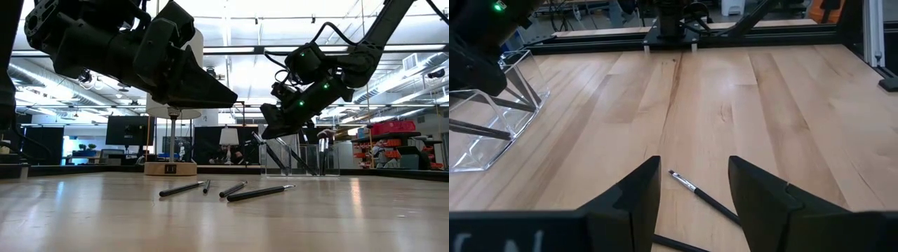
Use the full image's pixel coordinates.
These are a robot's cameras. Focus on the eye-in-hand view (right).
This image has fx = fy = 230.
From where this photo was taken, how far away is the surface at (876,143)? 10.1in
Has the surface at (671,222) got more than 3in of space between it and the camera? Answer yes or no. Yes
Give the depth of the surface at (750,30) relative to the camera. 19.9in
the depth at the surface at (770,117)? 12.0in
Tell me how far it is between the surface at (666,222) and the surface at (671,222). 0.2in
Of the surface at (666,222) and the surface at (507,37), which has the smaller depth? The surface at (666,222)
Estimate depth: the surface at (658,178). 3.7in
In the actual world, the surface at (750,30) is how far from the surface at (507,37)? 17.9in
